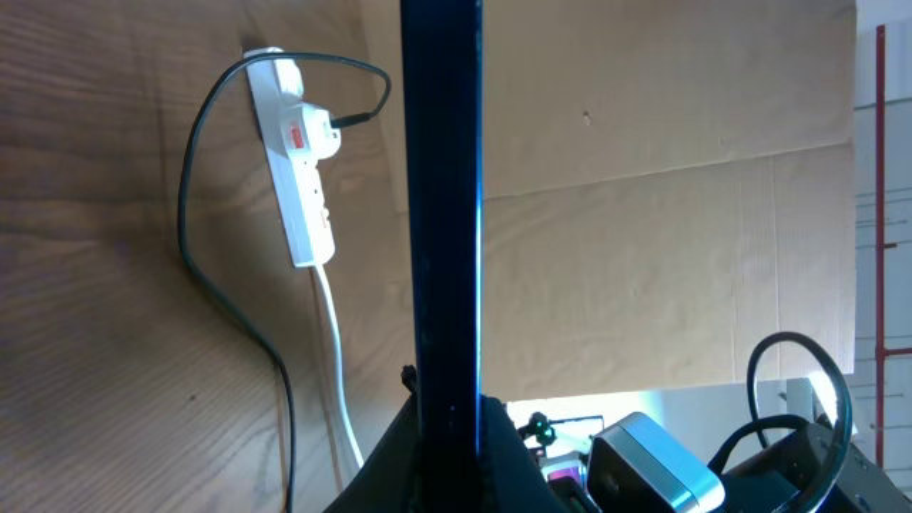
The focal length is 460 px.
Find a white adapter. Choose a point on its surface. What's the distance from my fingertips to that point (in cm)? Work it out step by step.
Where the fingertips would meet: at (455, 420), depth ~ 9.5 cm
White adapter: at (302, 140), depth ~ 41.7 cm
Forward = object depth - fingertip depth = 41.7 - 9.5 = 32.2 cm
Right of the fingertips ~ -14.1 cm
Down from the fingertips ~ -13.9 cm
Straight-line distance = sqrt(forward**2 + right**2 + down**2) = sqrt(32.2**2 + (-14.1)**2 + (-13.9)**2) = 37.8 cm
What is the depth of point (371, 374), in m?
0.64
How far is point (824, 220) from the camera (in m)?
0.79
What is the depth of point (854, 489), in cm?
20.6
